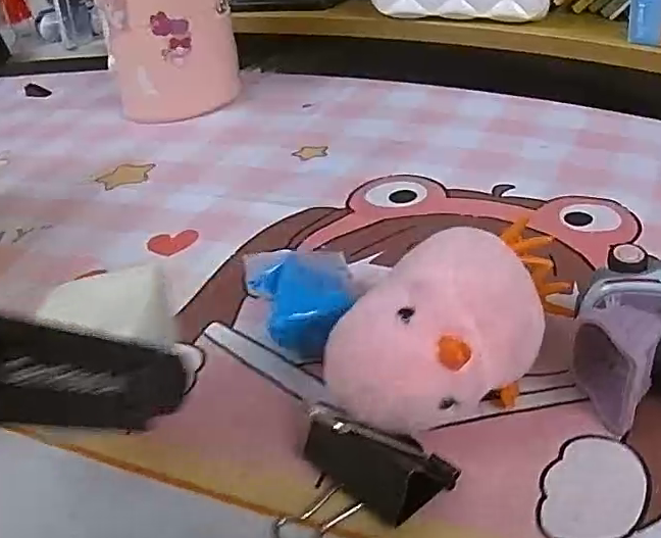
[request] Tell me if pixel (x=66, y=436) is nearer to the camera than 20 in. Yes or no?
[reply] yes
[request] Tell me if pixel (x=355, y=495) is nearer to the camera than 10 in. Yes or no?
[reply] yes
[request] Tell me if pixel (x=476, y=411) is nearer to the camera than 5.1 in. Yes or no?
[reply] no
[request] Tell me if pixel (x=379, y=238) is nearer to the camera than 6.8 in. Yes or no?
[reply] no
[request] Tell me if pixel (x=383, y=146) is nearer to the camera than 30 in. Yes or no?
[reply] yes
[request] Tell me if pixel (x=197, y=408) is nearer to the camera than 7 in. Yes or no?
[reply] no
